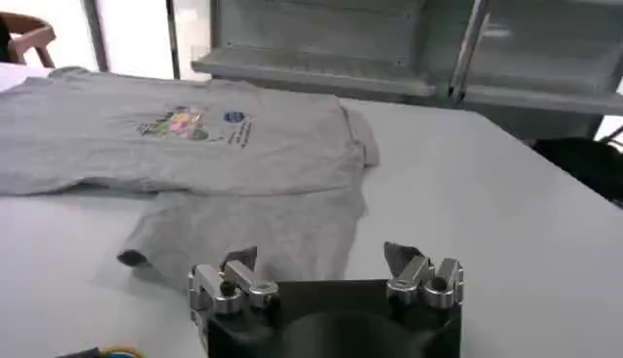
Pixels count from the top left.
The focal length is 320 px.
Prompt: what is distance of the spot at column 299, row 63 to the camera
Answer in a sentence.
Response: The camera sees the spot at column 299, row 63 at a depth of 50.6 inches.

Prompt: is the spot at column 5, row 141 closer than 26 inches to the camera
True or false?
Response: true

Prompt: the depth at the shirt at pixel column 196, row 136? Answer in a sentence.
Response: The distance between the lens and the shirt at pixel column 196, row 136 is 17.3 inches.

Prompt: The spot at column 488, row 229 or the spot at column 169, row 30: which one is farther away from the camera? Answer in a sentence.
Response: Between the spot at column 488, row 229 and the spot at column 169, row 30, the object deeper in the scene is the spot at column 169, row 30.

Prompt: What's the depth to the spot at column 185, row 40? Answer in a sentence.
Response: From the lens, the spot at column 185, row 40 is about 65.7 inches away.

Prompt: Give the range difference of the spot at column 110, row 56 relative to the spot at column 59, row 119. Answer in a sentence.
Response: The spot at column 110, row 56 is more remote from the camera than the spot at column 59, row 119 by 51.2 inches.

